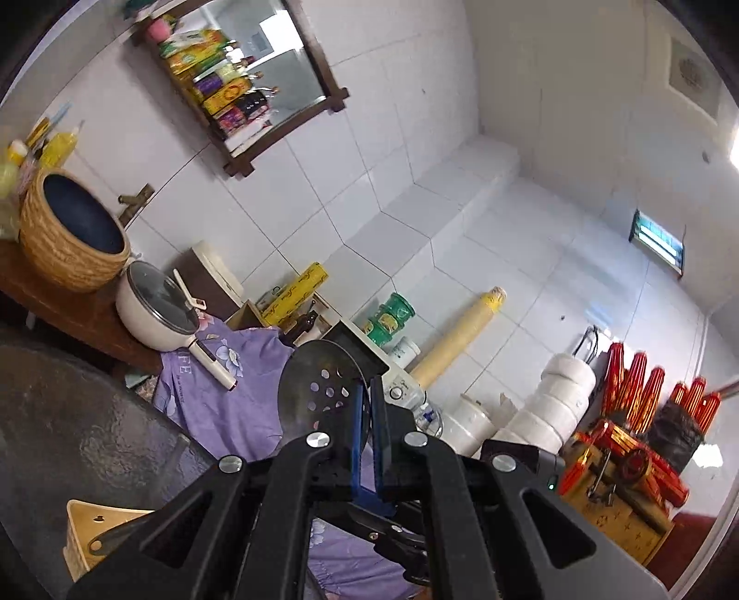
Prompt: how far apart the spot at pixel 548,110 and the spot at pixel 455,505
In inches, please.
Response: 79.8 inches

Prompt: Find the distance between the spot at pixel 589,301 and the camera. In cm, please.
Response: 127.0 centimeters

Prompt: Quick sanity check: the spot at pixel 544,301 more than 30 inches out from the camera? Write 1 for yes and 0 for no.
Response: 1

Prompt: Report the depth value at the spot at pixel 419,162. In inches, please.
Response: 61.3 inches

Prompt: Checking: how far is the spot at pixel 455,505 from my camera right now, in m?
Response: 0.052 meters

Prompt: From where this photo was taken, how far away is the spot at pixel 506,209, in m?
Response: 1.688 meters

